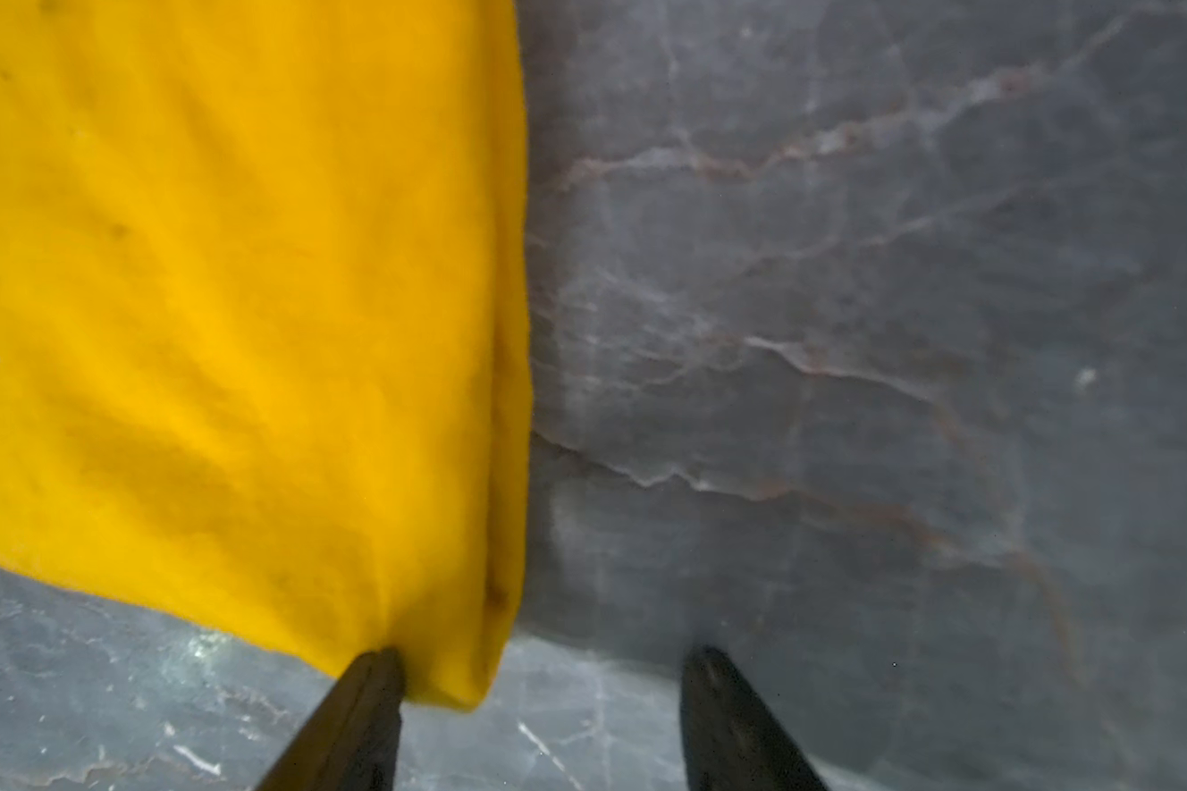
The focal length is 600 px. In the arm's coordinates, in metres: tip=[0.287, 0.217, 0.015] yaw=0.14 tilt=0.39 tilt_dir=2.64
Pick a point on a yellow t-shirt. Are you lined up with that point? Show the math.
Yellow t-shirt: pixel (113, 156)
Where the gripper would land: (559, 644)
Offset right in the image ≈ -0.066 m
Offset up in the image ≈ 0.075 m
Image right, in the arm's axes = (cos(yaw), sin(yaw)) = (cos(0.14), sin(0.14)) = (0.990, 0.140)
Image up, in the arm's axes = (-sin(yaw), cos(yaw)) = (-0.140, 0.990)
Move = offset right × image right + offset up × image up = -0.066 × (0.990, 0.140) + 0.075 × (-0.140, 0.990) = (-0.076, 0.065) m
New position = tip + move = (0.287, 0.217) + (-0.076, 0.065) = (0.211, 0.282) m
Length of the move = √((-0.076)² + 0.065²) = 0.100 m
Lined up (within 0.02 m)? 0.100 ≥ 0.02, so no
